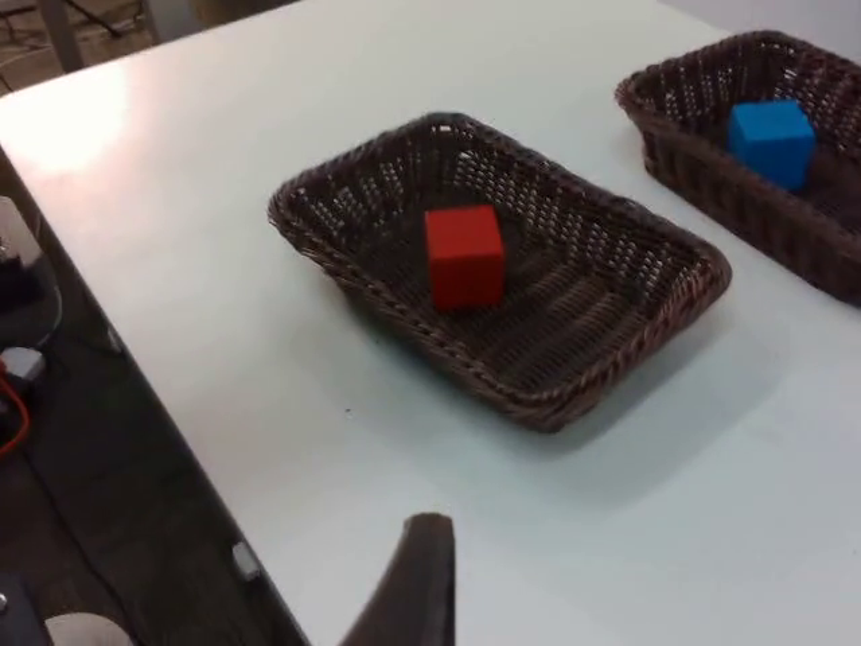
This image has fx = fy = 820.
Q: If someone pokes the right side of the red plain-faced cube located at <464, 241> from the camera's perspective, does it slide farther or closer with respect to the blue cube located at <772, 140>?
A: farther
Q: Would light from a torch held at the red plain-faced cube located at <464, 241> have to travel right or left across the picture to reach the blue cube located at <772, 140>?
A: right
